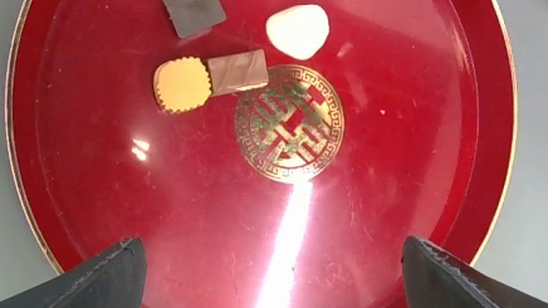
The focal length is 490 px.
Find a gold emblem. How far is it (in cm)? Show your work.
Pixel: (289, 122)
Opposite edges: (249, 162), (331, 87)
Apparent span = √((331 − 249)² + (162 − 87)²) = 111 px
Physical span ≈ 6.9 cm
Distance = focal length × physical span / apparent span = 490 × 6.9 / 111 = 30.5 cm
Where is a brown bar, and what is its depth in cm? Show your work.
Pixel: (241, 72)
Opposite edges: (212, 77), (267, 66)
Apparent span = √((267 − 212)² + (77 − 66)²) = 56 px
Physical span ≈ 3.2 cm
Distance = focal length × physical span / apparent span = 490 × 3.2 / 56 = 28.0 cm
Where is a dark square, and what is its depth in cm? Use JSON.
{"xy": [191, 0], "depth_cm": 25.1}
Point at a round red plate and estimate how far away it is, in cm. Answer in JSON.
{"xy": [275, 277], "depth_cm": 30.1}
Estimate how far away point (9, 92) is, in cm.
22.3
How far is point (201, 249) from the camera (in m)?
0.285
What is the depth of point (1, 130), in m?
0.248
